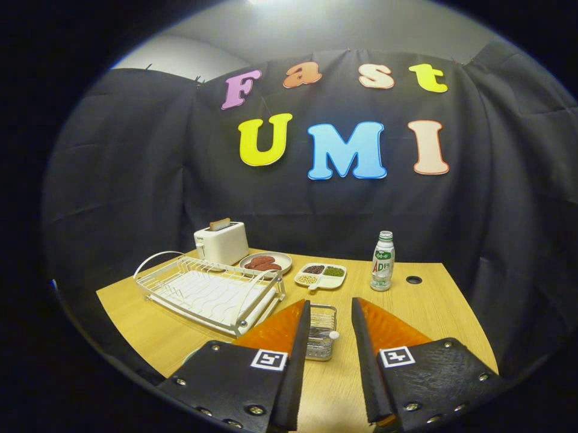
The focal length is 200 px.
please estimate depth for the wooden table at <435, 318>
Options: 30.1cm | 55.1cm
30.1cm
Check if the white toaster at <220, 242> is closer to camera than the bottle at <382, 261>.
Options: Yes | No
No
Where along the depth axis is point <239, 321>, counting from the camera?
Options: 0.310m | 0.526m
0.310m
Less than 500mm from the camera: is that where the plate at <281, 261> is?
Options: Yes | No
No
